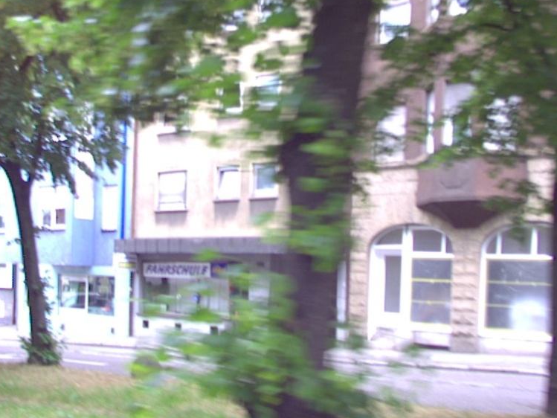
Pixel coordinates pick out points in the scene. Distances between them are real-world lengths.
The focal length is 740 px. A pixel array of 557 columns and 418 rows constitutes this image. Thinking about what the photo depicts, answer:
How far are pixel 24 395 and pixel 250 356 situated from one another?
35.6ft

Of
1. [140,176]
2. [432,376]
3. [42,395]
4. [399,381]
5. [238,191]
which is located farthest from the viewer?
[140,176]

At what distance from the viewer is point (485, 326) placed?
18606 mm

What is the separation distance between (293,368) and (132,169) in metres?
13.7

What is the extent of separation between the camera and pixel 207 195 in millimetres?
24313

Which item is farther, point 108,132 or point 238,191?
point 238,191

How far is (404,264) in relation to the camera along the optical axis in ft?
73.9

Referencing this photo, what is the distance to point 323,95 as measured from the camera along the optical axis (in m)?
3.16

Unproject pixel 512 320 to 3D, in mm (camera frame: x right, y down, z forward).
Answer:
(5875, 2759, 19074)

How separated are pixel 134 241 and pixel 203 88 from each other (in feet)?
74.2

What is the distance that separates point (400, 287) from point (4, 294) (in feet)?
69.2

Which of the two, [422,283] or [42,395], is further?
[422,283]

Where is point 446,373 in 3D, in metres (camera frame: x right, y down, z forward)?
(3.29, 3.15, 14.63)

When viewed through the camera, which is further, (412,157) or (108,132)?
(412,157)

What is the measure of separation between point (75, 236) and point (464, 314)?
1475cm

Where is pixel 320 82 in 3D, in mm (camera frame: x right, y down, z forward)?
(169, -510, 3201)

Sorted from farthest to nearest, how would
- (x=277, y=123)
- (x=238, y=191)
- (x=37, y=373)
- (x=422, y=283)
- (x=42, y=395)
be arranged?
(x=238, y=191)
(x=422, y=283)
(x=37, y=373)
(x=42, y=395)
(x=277, y=123)

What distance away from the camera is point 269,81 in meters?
3.27

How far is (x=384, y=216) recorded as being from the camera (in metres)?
20.3

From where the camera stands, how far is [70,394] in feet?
28.0

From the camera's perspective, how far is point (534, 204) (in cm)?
1795

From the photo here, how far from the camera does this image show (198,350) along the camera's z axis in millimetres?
20671

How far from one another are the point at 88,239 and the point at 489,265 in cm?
1515
